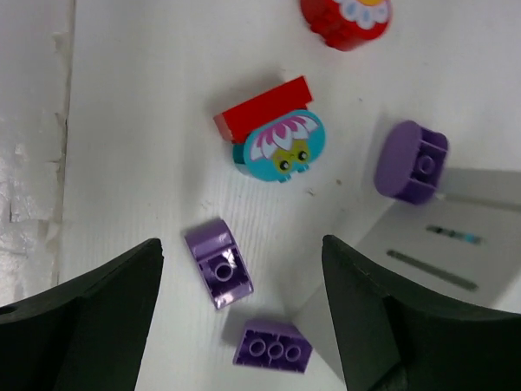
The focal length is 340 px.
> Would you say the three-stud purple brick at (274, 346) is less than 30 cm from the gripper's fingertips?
Yep
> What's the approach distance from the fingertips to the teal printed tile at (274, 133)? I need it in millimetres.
That'd be 103 mm.
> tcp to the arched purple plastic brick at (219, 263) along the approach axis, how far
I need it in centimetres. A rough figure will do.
4 cm along the approach axis.
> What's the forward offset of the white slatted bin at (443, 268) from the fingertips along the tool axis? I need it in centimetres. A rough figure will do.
About 3 cm, forward only.
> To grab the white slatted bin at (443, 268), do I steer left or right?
Right for the white slatted bin at (443, 268).
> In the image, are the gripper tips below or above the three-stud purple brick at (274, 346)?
In the image, the gripper tips are above the three-stud purple brick at (274, 346).
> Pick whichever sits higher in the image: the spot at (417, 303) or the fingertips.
The fingertips are higher in the image.
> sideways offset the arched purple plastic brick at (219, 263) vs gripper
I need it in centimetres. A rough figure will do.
Close to 2 cm to the left.
